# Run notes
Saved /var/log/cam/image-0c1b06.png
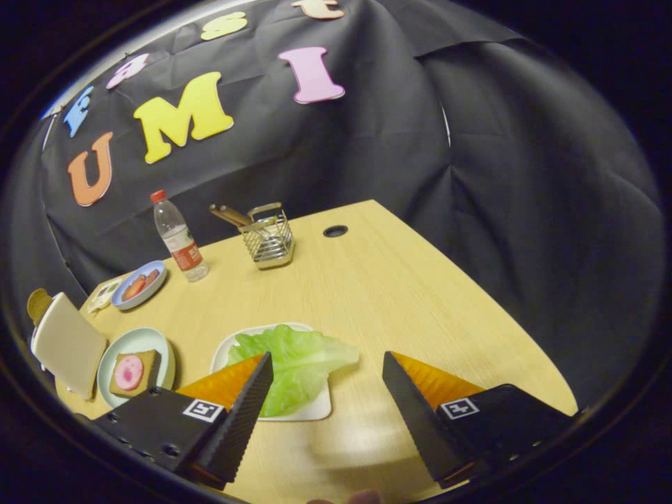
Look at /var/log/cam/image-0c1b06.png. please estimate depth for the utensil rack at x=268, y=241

0.409 metres

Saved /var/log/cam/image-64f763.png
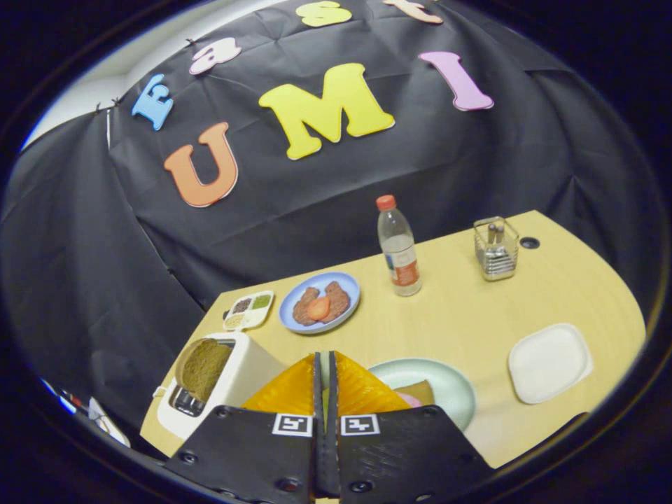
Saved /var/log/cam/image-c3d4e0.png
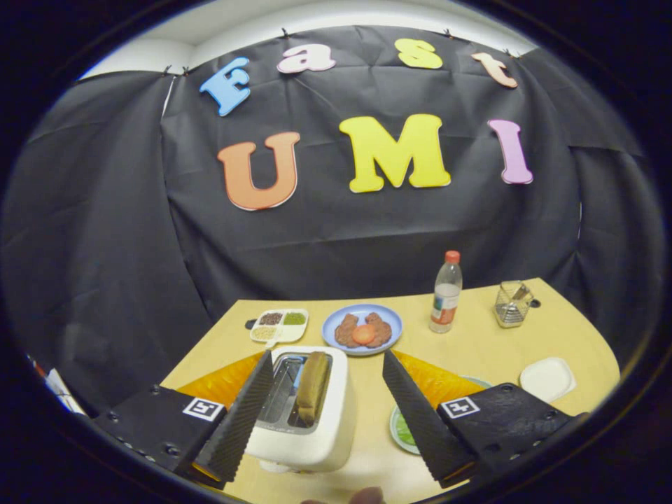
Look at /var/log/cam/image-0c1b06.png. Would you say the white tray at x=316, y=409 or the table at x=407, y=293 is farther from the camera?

The table

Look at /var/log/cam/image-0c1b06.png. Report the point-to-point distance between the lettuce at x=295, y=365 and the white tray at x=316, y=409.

0.056 metres

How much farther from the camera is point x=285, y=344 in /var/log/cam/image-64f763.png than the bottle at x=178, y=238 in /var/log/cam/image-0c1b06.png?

0.066 metres

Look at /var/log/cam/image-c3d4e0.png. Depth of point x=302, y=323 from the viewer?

0.595 metres

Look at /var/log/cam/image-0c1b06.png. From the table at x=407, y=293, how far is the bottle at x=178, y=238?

0.436 metres

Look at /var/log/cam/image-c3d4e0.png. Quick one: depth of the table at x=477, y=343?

0.418 metres

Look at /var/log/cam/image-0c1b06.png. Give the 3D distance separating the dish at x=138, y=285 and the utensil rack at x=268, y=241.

0.403 metres

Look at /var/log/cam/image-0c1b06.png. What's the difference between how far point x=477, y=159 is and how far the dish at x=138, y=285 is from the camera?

0.139 metres

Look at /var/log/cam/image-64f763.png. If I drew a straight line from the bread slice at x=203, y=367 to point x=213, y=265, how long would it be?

0.744 metres

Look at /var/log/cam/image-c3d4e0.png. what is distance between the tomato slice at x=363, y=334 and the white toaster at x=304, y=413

0.362 metres

